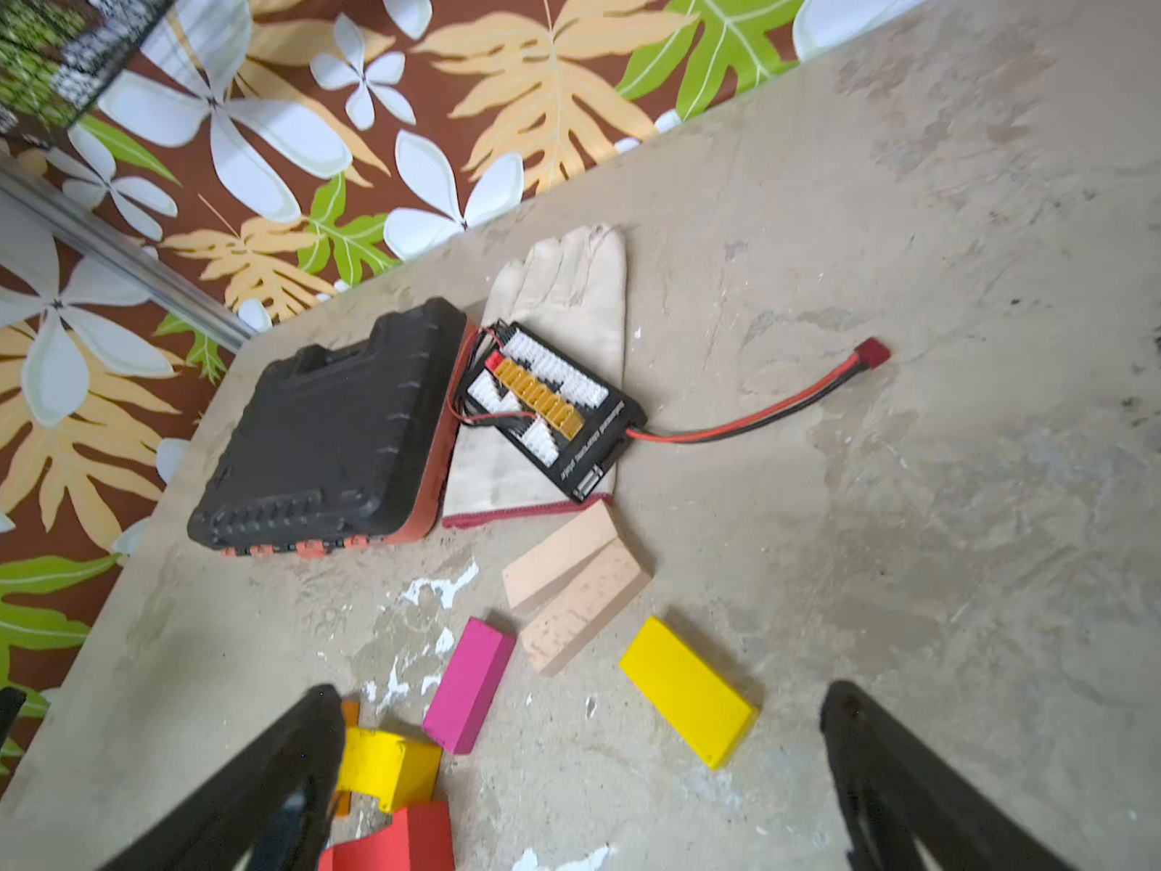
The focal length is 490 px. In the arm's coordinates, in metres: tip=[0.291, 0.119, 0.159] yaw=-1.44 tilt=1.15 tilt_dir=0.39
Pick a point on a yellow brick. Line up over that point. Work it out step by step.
Yellow brick: pixel (686, 690)
Where the gripper would land: (757, 759)
Gap right in the image: about -0.023 m
Gap up in the image: about 0.024 m
Image right, in the arm's axes = (cos(yaw), sin(yaw)) = (cos(-1.44), sin(-1.44)) = (0.130, -0.991)
Image up, in the arm's axes = (-sin(yaw), cos(yaw)) = (0.991, 0.130)
Move = gap right * image right + gap up * image up = -0.023 * (0.130, -0.991) + 0.024 * (0.991, 0.130) = (0.021, 0.026) m
Goal = tip + move = (0.291, 0.119) + (0.021, 0.026) = (0.312, 0.145) m
Distance to move = sqrt(0.021^2 + 0.026^2) = 0.033 m
Lined up before the move (within 0.02 m)? 0.033 >= 0.02, so no
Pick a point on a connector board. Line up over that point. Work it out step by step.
Connector board: pixel (551, 407)
Where the gripper would land: (757, 759)
Gap right in the image: about -0.083 m
Gap up in the image: about 0.179 m
Image right, in the arm's axes = (cos(yaw), sin(yaw)) = (cos(-1.44), sin(-1.44)) = (0.130, -0.991)
Image up, in the arm's axes = (-sin(yaw), cos(yaw)) = (0.991, 0.130)
Move = gap right * image right + gap up * image up = -0.083 * (0.130, -0.991) + 0.179 * (0.991, 0.130) = (0.167, 0.106) m
Goal = tip + move = (0.291, 0.119) + (0.167, 0.106) = (0.458, 0.225) m
Distance to move = sqrt(0.167^2 + 0.106^2) = 0.198 m
Lined up before the move (within 0.02 m)? 0.198 >= 0.02, so no
